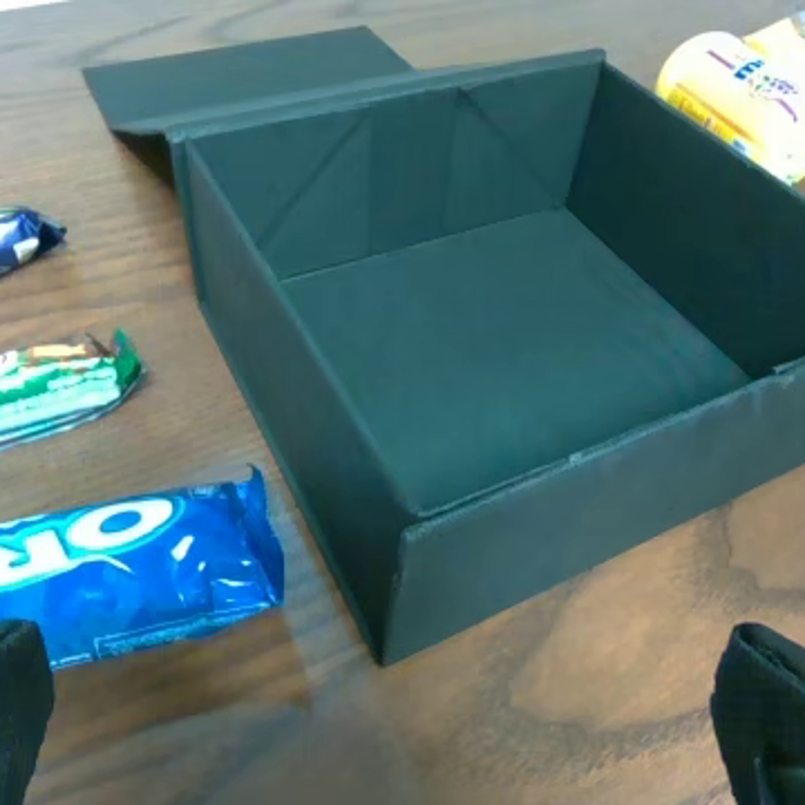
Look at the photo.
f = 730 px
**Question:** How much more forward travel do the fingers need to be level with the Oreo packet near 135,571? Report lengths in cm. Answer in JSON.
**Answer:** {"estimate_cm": 8.6}

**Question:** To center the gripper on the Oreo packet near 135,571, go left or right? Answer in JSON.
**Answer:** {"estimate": "left"}

